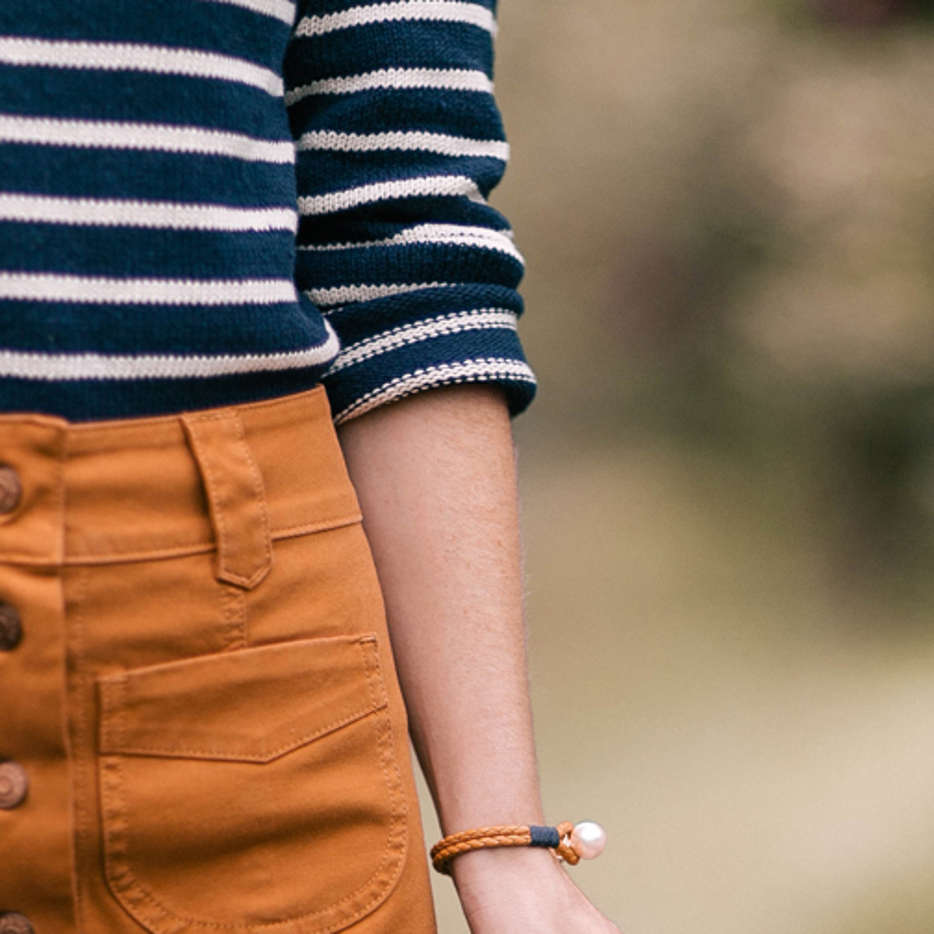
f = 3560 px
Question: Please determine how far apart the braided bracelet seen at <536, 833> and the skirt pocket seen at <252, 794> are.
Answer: That's roughly 0.14 metres.

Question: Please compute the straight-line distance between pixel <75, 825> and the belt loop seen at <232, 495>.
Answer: I get 0.15 metres.

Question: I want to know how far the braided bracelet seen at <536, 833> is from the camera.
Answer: Around 1.54 metres.

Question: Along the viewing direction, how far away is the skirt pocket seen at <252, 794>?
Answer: I'd estimate 1.46 metres.

